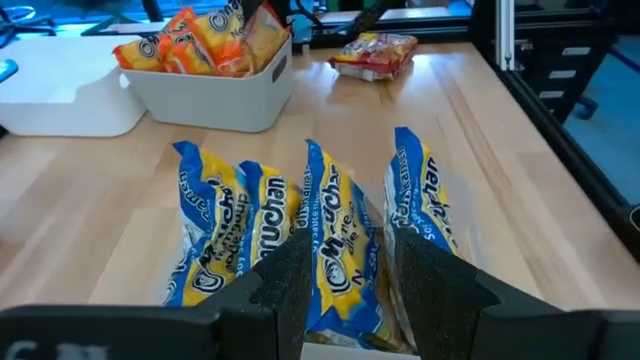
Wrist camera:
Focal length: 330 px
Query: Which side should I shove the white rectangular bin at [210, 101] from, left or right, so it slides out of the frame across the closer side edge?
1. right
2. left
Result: 1
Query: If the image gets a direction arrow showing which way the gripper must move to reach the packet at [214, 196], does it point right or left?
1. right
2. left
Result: 2
